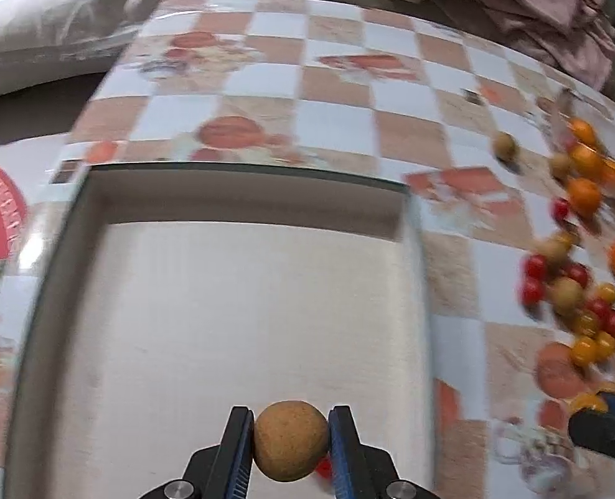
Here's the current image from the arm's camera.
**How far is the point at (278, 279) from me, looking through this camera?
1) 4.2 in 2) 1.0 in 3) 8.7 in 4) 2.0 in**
3)

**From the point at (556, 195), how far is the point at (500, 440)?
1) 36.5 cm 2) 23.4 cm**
2)

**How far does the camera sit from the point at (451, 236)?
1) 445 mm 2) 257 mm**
2)

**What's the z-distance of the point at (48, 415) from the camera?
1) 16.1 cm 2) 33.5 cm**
1)

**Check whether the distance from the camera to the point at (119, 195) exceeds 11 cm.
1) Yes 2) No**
1)

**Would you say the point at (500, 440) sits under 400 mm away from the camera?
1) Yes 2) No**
1)

